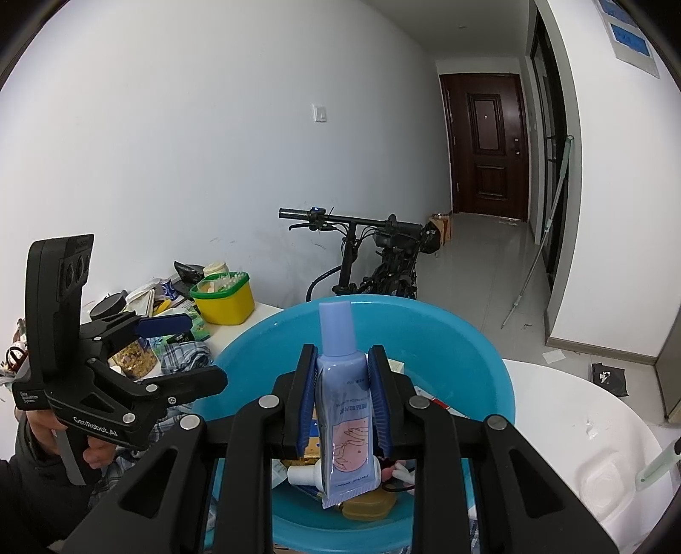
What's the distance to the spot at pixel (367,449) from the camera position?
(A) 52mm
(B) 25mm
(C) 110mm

C

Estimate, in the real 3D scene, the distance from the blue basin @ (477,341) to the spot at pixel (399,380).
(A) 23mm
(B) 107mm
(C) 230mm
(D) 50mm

C

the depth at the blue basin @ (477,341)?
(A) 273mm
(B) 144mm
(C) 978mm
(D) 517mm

A

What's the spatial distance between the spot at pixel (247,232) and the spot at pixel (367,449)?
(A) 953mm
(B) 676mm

A

